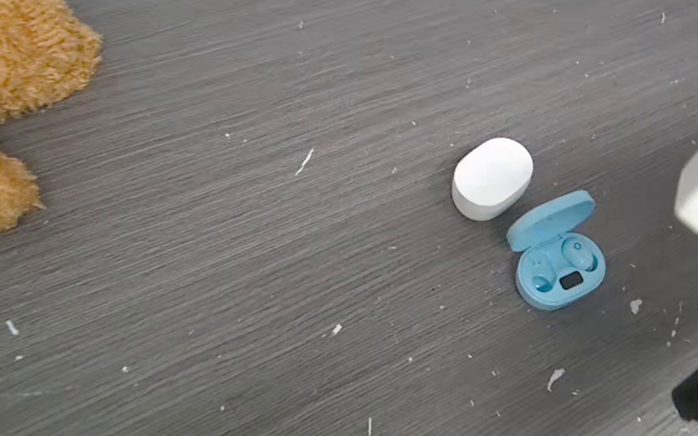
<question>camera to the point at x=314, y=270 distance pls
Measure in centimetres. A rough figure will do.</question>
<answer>34</answer>
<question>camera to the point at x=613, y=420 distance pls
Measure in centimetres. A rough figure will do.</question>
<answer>28</answer>
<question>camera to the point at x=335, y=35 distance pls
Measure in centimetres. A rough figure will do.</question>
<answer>44</answer>
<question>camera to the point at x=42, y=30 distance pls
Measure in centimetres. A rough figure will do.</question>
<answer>38</answer>
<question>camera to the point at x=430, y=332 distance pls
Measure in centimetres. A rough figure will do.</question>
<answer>32</answer>
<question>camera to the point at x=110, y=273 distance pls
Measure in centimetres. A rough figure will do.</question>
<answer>35</answer>
